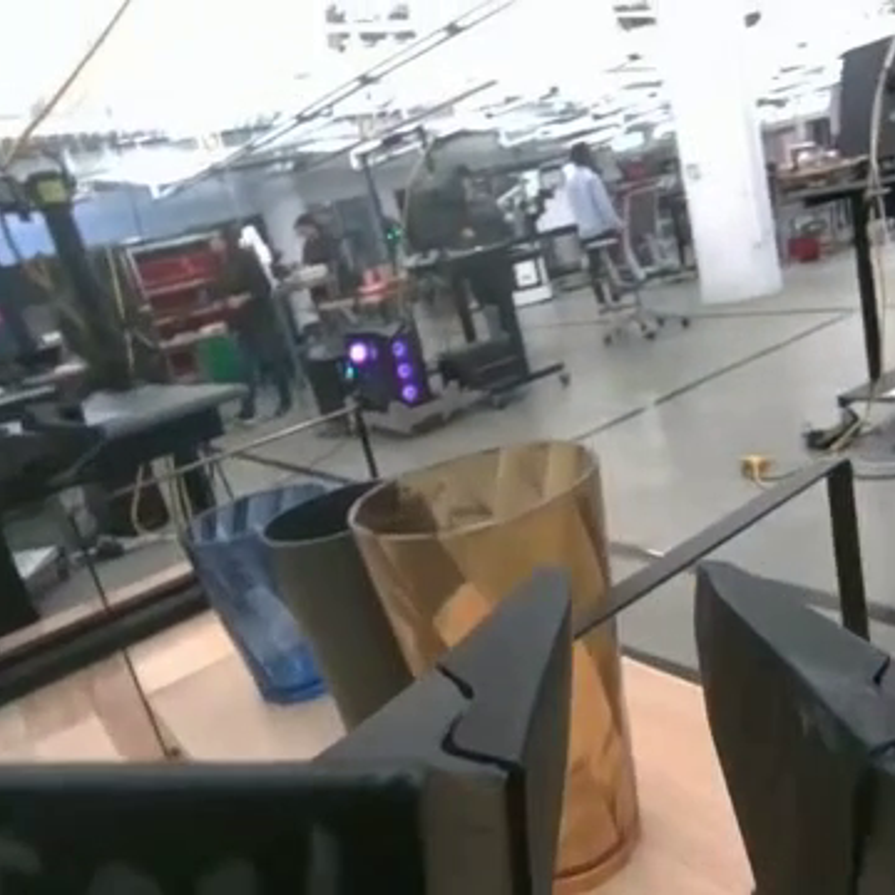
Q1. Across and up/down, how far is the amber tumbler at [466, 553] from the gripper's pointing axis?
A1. The gripper should go 4 centimeters left and 6 centimeters down.

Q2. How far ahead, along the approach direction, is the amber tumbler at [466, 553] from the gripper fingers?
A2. Estimated 13 centimeters.

